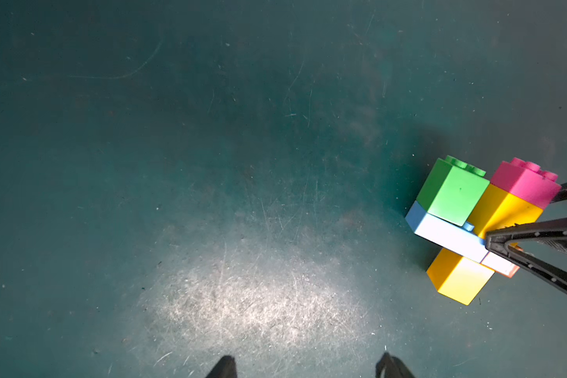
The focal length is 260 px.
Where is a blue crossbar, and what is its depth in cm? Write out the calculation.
Location: (444, 234)
Endpoints: (408, 213), (485, 255)
Span in pixels = √((485 − 408)² + (255 − 213)²) = 88 px
True span ≈ 7.0 cm
Distance from the camera = focal length × true span / span in pixels = 260 × 7.0 / 88 = 20.7 cm
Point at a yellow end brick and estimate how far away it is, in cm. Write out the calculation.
Location: (459, 278)
Endpoints: (449, 297), (466, 258)
Span in pixels = √((466 − 449)² + (297 − 258)²) = 43 px
True span ≈ 3.7 cm
Distance from the camera = focal length × true span / span in pixels = 260 × 3.7 / 43 = 22.4 cm
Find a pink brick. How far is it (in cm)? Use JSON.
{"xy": [525, 181], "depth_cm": 19.7}
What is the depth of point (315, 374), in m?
0.240
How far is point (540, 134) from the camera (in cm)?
26.9
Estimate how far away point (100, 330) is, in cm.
18.5
